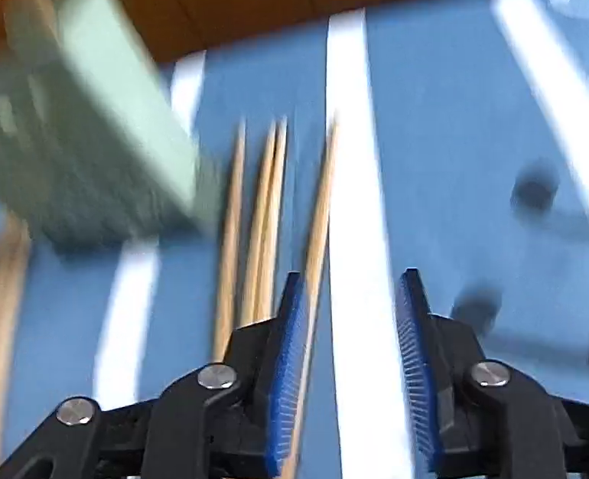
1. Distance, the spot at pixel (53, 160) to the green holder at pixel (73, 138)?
About 2.5 cm.
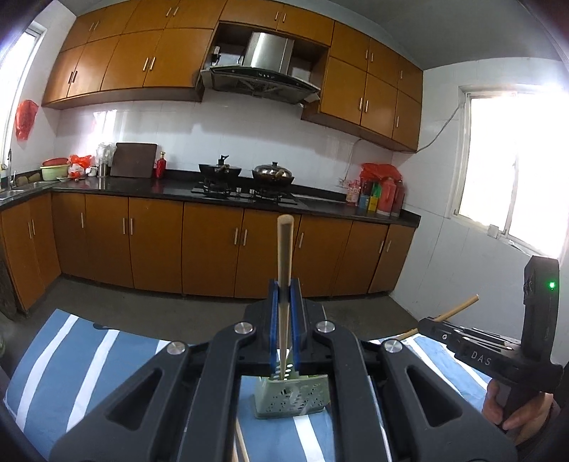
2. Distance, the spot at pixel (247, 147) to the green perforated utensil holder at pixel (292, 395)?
About 177.3 cm.
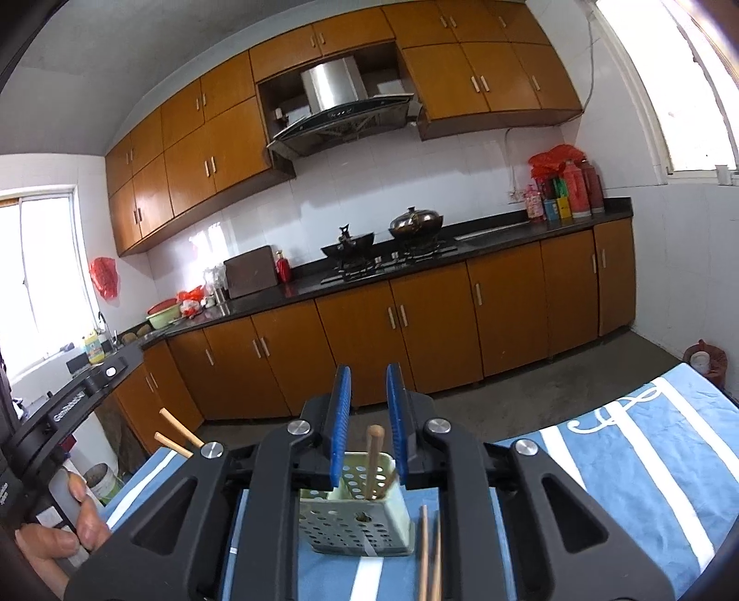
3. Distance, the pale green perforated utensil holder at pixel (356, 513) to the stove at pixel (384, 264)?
About 128.6 cm.
